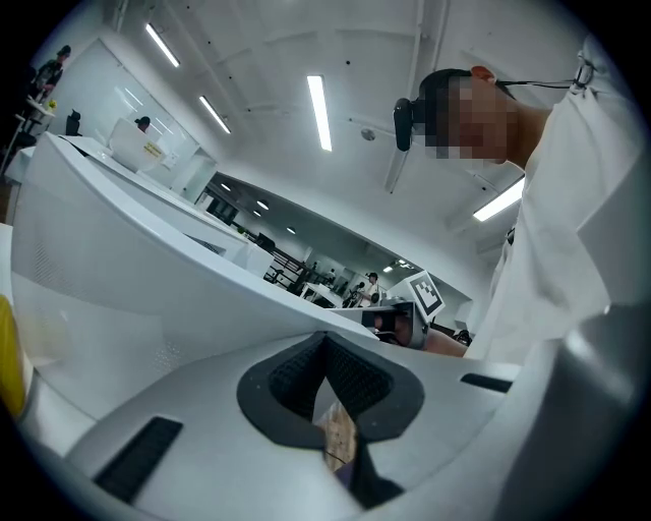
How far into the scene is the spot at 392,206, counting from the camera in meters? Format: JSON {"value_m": 3.10}
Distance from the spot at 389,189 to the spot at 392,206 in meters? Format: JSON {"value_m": 0.37}
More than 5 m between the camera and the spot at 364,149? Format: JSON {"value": false}
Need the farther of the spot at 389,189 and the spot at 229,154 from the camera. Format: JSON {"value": "spot at 229,154"}
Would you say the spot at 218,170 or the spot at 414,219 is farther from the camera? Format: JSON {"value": "spot at 218,170"}
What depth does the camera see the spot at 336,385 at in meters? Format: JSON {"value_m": 0.08}
